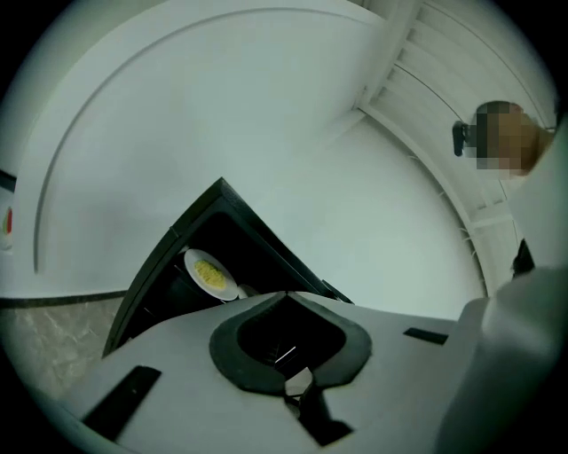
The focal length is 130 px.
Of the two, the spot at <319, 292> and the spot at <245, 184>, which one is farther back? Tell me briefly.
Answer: Probably the spot at <245, 184>.
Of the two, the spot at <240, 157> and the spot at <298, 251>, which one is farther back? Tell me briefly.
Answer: Probably the spot at <298, 251>.
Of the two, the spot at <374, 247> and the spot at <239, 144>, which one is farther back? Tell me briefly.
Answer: Probably the spot at <374, 247>.
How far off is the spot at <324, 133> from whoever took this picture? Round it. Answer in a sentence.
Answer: I'd say 1.12 m.
